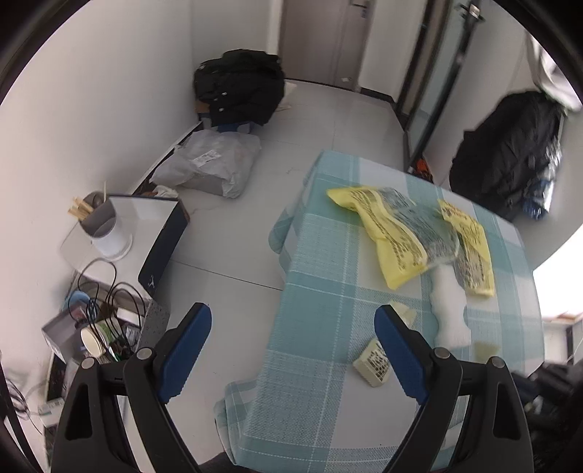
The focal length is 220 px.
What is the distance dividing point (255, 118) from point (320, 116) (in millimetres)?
642

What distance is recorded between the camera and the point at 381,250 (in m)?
0.191

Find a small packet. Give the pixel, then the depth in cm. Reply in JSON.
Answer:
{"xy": [374, 362], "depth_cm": 14.6}

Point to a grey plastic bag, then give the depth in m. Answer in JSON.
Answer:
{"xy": [215, 161], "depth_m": 0.725}

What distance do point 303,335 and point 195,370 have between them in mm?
486

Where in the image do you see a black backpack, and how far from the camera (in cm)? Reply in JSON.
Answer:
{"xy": [240, 86], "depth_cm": 71.1}

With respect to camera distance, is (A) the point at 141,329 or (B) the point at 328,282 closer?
(B) the point at 328,282

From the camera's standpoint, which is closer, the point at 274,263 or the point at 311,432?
the point at 311,432

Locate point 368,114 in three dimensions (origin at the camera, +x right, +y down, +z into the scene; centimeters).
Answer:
(60.6, -105.2, 146.4)

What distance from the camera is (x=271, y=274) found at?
0.664m

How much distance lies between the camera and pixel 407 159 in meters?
1.021

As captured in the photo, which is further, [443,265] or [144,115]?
[144,115]

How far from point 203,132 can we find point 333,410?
1.038 m

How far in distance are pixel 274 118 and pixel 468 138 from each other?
109.3cm

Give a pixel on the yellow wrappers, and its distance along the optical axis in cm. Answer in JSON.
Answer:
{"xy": [386, 232], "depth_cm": 20.4}

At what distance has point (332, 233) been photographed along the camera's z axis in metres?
0.223

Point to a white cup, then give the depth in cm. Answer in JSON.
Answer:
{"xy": [106, 225], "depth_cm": 42.4}

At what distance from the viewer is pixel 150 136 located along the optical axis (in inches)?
27.11

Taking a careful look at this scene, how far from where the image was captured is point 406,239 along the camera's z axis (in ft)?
0.641

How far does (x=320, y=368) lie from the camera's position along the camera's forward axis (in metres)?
0.154

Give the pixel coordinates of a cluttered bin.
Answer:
(99, 334)

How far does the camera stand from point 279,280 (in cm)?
65.5

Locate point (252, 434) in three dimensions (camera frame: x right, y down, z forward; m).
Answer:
(-0.028, 0.135, 0.120)
